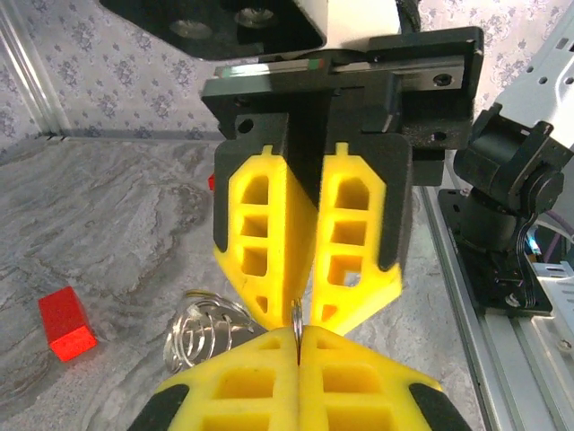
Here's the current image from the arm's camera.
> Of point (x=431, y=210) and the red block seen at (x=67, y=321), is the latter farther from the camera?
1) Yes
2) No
2)
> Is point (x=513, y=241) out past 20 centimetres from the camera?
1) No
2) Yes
2)
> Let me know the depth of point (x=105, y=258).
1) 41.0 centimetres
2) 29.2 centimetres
1)
